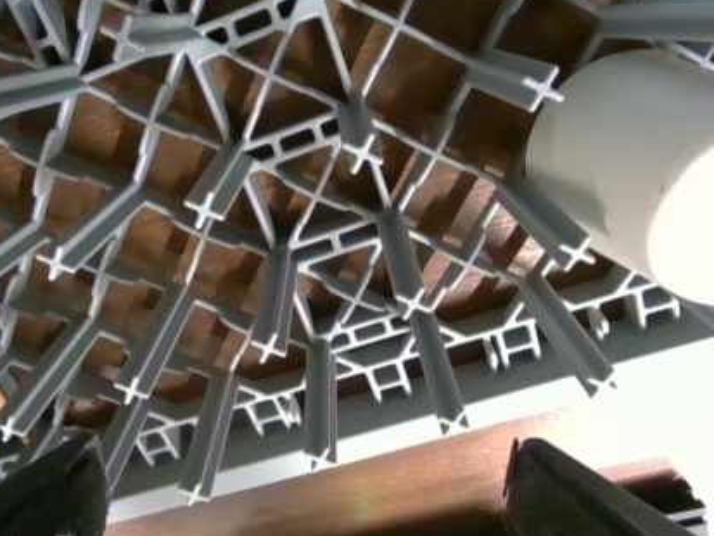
### I need to know: is the spot at pixel (230, 172) nearer the camera than the white cup at (687, 175) is?
No.

### Give the 3D distance separating the spot at pixel (230, 172) and the white cup at (687, 175). [cm]
14.5 cm.

### Work out how far the spot at pixel (455, 149) is from the camera's viewpoint. [cm]
25.7 cm.

### Estimate how far the spot at pixel (702, 111) lies from the spot at pixel (630, 260) in the physical scene. [cm]
4.7 cm.

### the spot at pixel (414, 153) further than 50 cm from cam
No.

